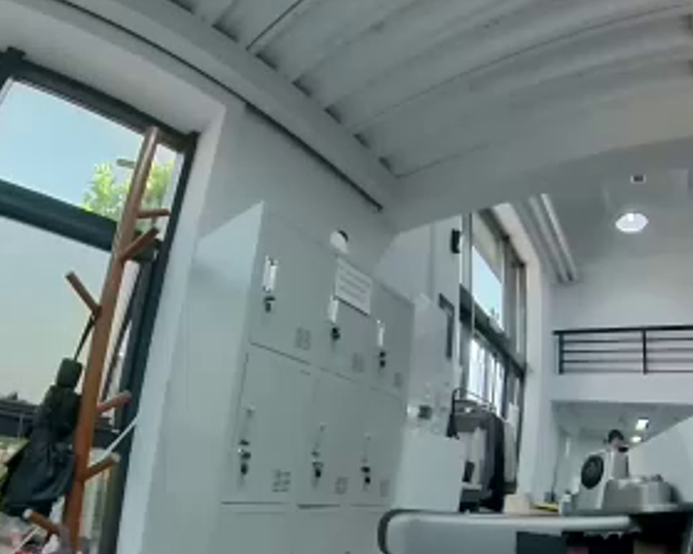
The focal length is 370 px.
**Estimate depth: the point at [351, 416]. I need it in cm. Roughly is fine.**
127 centimetres

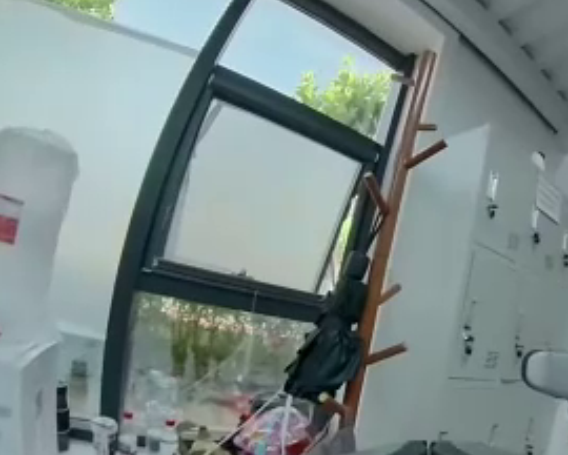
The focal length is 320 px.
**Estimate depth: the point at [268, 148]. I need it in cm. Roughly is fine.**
157 centimetres

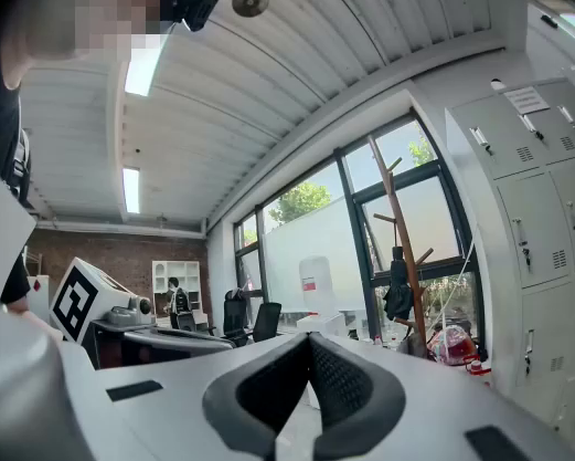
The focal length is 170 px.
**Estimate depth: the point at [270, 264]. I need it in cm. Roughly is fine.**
255 centimetres

